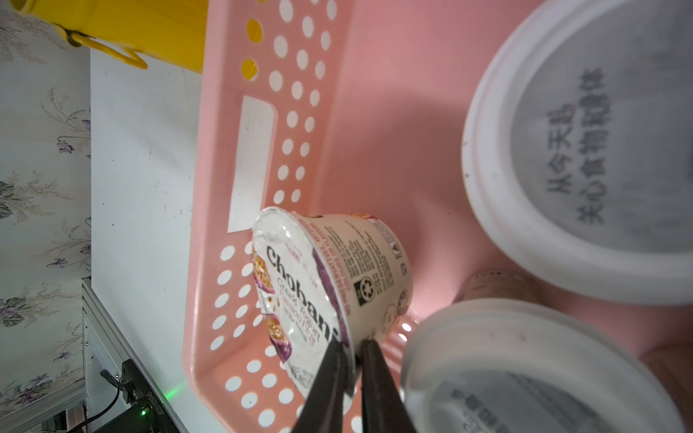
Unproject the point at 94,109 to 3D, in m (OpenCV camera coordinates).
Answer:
(-0.379, -0.148, 0.364)

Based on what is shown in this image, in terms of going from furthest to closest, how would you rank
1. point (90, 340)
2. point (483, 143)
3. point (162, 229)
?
1. point (90, 340)
2. point (162, 229)
3. point (483, 143)

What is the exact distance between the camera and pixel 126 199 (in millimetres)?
348

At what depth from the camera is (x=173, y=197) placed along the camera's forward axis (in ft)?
0.933

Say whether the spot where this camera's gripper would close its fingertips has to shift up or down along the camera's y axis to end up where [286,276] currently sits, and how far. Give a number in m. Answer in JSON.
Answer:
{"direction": "up", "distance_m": 0.025}

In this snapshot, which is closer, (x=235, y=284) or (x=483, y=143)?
(x=483, y=143)

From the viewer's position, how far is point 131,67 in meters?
0.294

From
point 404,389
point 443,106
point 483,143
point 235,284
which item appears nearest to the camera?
point 483,143

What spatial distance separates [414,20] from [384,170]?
0.257 ft

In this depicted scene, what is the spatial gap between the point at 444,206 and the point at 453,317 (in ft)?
0.252

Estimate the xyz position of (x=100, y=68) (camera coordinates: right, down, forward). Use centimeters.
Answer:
(-33.7, -18.8, 33.3)

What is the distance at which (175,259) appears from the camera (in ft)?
0.986

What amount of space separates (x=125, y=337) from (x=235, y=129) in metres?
0.507

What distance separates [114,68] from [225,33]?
1.131ft

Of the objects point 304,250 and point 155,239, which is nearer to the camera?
point 304,250

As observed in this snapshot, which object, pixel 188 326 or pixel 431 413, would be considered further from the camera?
pixel 188 326

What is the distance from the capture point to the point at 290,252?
10.3 centimetres

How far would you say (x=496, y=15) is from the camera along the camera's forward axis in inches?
4.59

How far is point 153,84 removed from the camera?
0.903 feet

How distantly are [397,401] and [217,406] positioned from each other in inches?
4.96

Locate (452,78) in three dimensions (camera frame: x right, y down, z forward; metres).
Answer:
(0.057, -0.068, 0.129)

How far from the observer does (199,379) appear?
14.7 centimetres

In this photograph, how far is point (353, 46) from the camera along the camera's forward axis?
154mm

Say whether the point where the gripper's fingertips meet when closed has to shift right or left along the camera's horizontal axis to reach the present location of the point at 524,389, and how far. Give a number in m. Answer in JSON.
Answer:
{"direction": "right", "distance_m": 0.048}

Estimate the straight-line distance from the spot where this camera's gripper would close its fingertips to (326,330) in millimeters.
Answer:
13

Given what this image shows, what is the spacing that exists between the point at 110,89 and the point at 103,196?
15.9 centimetres

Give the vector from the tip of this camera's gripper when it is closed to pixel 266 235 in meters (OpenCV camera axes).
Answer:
(-0.039, -0.041, 0.021)
